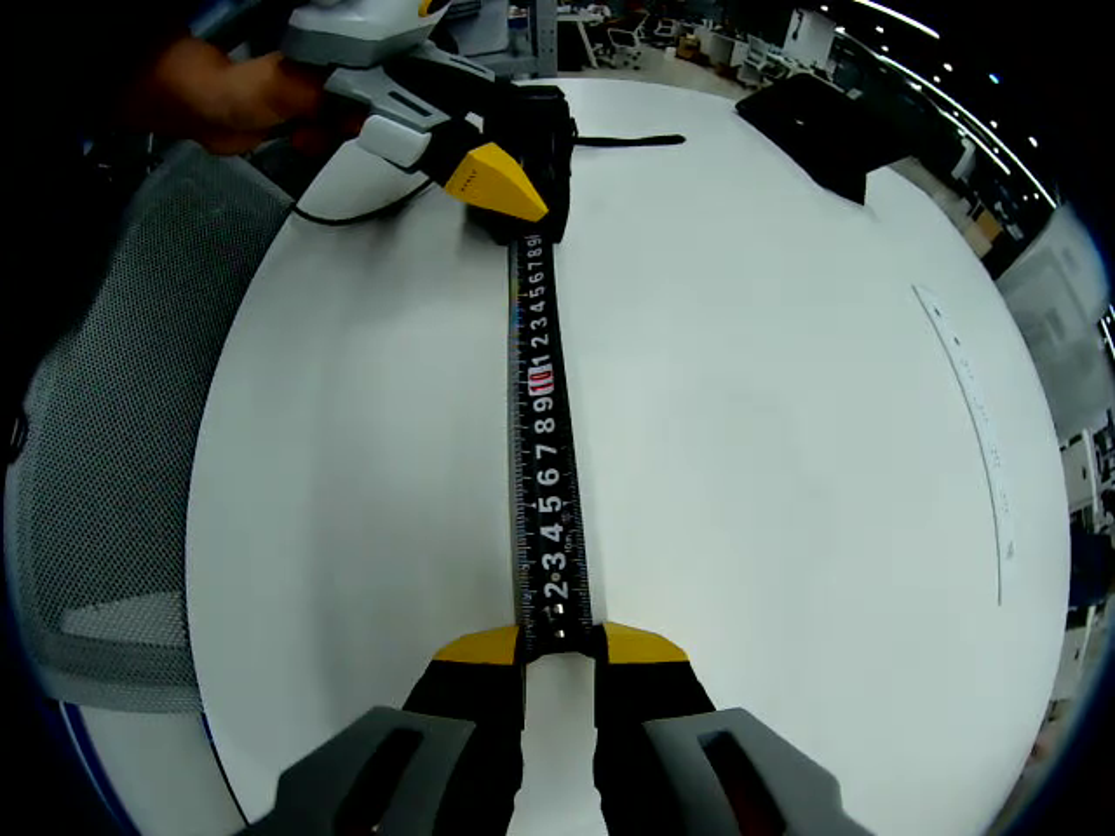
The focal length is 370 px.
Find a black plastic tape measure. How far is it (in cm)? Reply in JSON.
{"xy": [551, 566], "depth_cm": 11.5}
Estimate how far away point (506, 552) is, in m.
0.135
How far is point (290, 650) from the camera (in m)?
0.116
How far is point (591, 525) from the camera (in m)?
0.139
